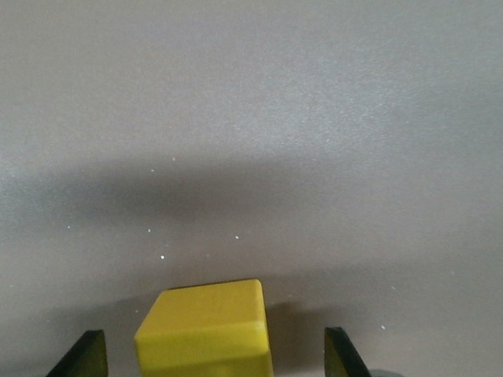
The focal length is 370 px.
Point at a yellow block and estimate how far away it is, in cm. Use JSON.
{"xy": [203, 349], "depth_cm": 13.6}
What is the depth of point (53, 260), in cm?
17.8
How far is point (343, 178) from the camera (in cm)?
17.1
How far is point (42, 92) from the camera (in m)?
0.168
